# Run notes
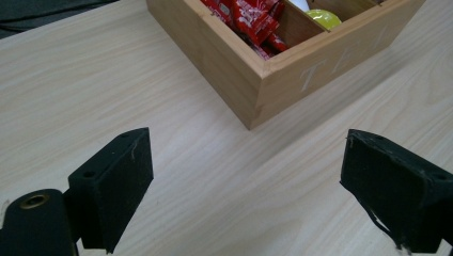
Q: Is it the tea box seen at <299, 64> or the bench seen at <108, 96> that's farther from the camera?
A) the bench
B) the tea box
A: A)
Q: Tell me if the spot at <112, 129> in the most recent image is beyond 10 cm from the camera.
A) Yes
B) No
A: A)
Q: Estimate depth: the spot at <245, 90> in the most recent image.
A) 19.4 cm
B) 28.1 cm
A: A)
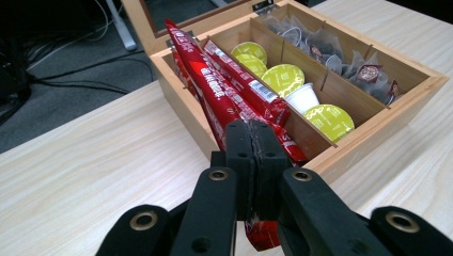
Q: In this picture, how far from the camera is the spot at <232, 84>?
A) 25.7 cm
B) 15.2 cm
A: A)
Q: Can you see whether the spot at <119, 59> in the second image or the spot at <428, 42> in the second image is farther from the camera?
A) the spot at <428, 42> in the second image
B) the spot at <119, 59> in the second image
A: B)
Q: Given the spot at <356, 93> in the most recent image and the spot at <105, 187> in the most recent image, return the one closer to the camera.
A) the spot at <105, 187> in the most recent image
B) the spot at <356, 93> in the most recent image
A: B)
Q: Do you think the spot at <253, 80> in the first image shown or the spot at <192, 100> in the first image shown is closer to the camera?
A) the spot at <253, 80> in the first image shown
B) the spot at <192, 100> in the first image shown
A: A)
